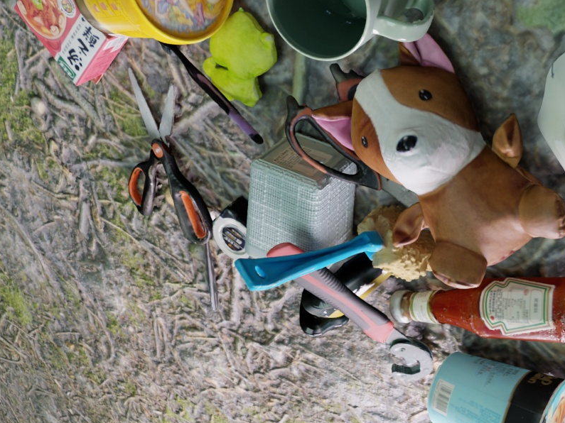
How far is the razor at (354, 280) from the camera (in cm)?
70.6
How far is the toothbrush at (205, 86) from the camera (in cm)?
65.4
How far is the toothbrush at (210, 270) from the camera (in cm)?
85.3
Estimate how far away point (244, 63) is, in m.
0.619
